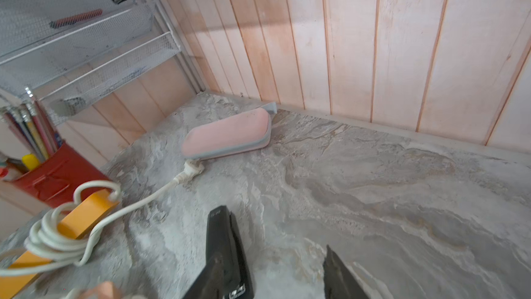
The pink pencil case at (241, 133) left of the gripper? yep
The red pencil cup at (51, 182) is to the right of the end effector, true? nope
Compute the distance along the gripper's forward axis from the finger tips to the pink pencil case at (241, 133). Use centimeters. 26.6
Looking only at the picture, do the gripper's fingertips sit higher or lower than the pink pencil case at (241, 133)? lower
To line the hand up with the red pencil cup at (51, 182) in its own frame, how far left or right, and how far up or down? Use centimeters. left by 37.6, down by 11.2
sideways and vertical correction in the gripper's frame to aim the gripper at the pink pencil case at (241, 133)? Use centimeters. left by 6.2, down by 4.9
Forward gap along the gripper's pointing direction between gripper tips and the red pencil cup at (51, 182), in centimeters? 21.3
